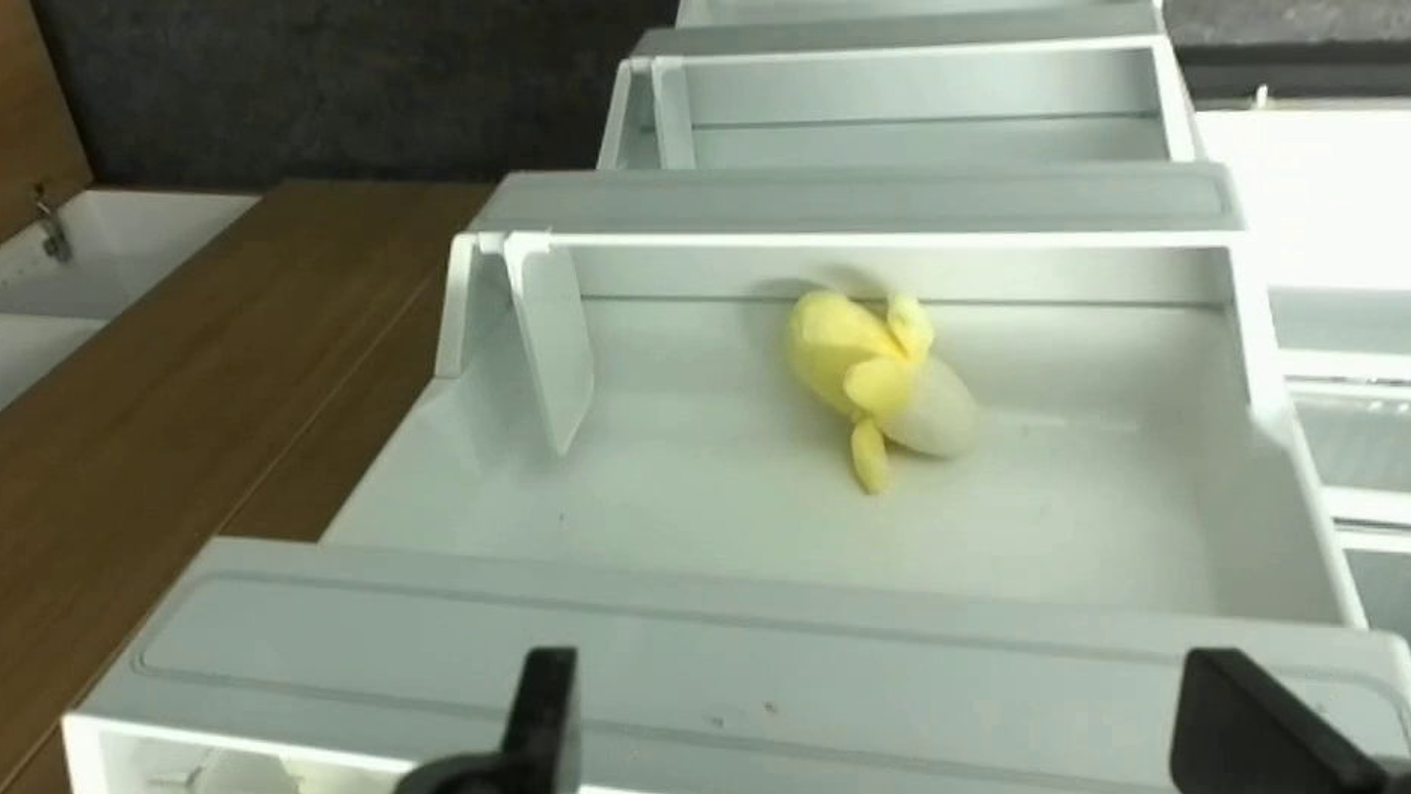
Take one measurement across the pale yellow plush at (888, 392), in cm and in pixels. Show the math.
Real size: about 10.9 cm
Edges: (829, 290), (922, 452)
Apparent size = sqrt((922 - 829)^2 + (452 - 290)^2) = 187 px
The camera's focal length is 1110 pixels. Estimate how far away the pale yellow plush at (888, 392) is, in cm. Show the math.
Distance from the camera = focal length * real size / apparent size = 1110 * 10.9 / 187 = 64.7 cm
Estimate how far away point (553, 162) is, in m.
1.649
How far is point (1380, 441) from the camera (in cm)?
109.4
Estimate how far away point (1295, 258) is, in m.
1.297
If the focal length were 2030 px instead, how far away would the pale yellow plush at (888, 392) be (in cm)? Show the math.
Distance from the camera = focal length * real size / apparent size = 2030 * 10.9 / 187 = 118.3 cm
